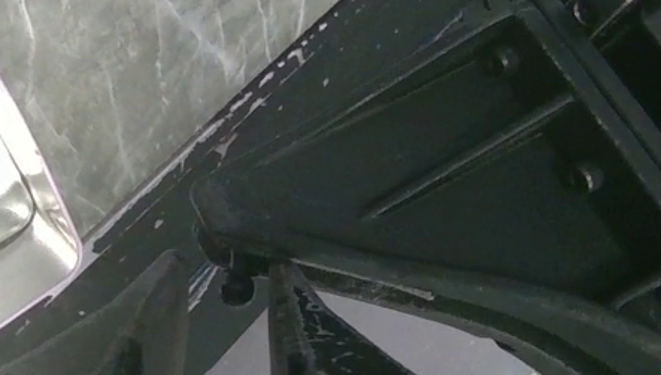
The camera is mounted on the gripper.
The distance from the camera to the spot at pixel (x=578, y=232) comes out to 13.7 cm.
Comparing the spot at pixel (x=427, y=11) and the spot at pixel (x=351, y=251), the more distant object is the spot at pixel (x=427, y=11).
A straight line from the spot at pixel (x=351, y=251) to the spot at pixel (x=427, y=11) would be 28.6 cm long.
